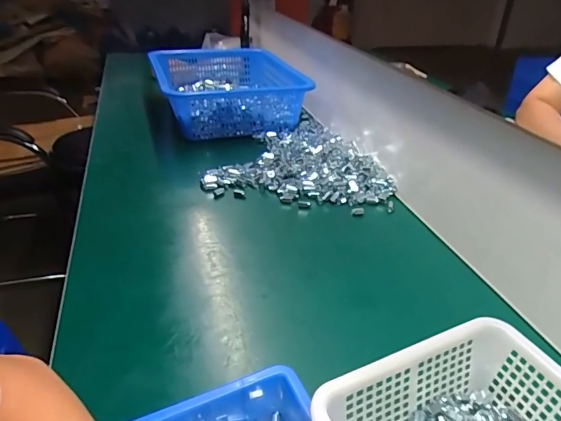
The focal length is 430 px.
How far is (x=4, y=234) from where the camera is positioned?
1.668 metres

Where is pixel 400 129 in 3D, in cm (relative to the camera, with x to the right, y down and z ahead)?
(24.4, -16.5, 86.2)

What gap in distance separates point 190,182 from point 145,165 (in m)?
0.150

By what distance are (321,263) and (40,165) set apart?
1235mm

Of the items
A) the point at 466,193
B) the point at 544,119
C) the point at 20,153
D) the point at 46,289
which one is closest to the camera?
the point at 466,193

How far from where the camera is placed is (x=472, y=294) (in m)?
0.585

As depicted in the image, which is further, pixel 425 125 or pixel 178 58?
pixel 178 58

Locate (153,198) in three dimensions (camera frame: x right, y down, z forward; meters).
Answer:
(-0.231, -0.021, 0.789)

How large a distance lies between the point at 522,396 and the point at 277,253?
351 mm

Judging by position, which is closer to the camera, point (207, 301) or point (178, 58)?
point (207, 301)

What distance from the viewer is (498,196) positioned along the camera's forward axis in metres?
0.635

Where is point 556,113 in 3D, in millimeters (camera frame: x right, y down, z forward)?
(734, -257, 1107)

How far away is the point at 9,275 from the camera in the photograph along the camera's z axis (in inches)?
63.85

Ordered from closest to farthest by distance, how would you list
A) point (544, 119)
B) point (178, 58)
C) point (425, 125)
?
point (425, 125), point (544, 119), point (178, 58)

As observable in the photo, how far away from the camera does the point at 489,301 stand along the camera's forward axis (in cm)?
57.6

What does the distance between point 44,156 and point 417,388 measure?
1.426m

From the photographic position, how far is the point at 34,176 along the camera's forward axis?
4.794 feet

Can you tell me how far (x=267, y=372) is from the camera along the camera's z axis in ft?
1.313

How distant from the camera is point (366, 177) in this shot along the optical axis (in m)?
0.818

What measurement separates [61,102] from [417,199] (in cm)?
161.0

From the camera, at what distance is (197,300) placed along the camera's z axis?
0.568m

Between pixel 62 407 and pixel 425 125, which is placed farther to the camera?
pixel 425 125

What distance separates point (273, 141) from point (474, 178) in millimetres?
472
